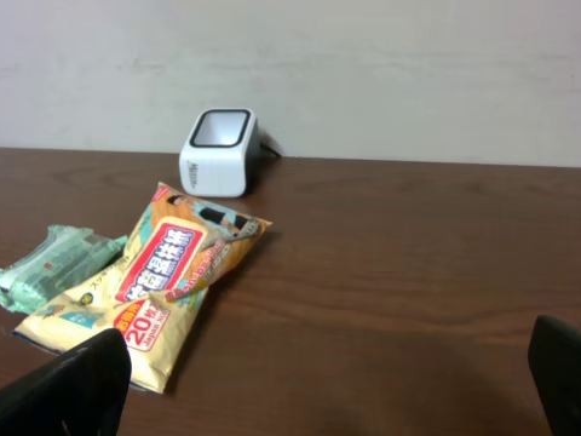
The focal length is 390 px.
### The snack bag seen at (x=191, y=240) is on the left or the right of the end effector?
left

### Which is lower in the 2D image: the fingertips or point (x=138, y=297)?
the fingertips

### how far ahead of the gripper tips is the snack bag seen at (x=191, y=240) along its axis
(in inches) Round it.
9 inches

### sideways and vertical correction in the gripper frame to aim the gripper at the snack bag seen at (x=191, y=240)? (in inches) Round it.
left: 4 inches, down: 4 inches

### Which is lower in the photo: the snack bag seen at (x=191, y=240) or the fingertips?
the fingertips

